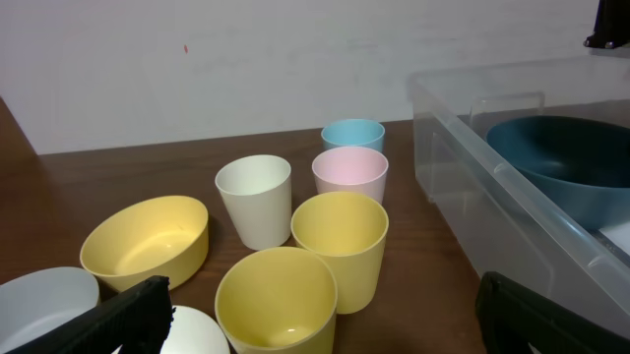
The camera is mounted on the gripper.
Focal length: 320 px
| EE-frame delta to the white bowl at (51,295) | 24.3 centimeters left / 15.2 centimeters down / 14.1 centimeters forward |
| the pink cup at (350,167) offset from the gripper tips along pointing direction | 25.4 centimeters |
| TCP to the yellow cup at (340,221) along tool axis | 17.6 centimeters |
| hand lateral shift for the yellow cup at (340,221) | 2.1 centimeters right |
| L/R offset from the gripper to the pink cup at (350,167) | 3.7 centimeters right |
